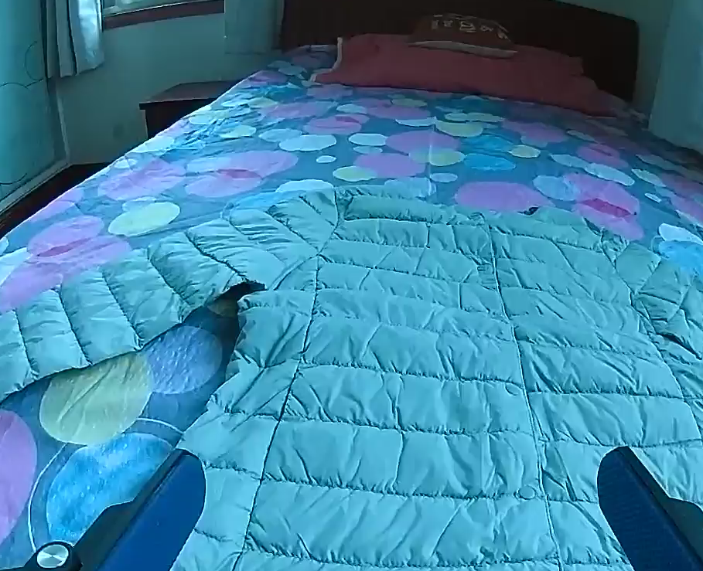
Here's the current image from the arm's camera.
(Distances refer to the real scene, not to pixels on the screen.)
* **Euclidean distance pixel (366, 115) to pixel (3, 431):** 98.6 cm.
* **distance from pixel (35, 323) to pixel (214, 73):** 191.8 cm.
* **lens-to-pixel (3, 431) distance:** 30.5 cm.
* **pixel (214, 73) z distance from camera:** 199.2 cm.
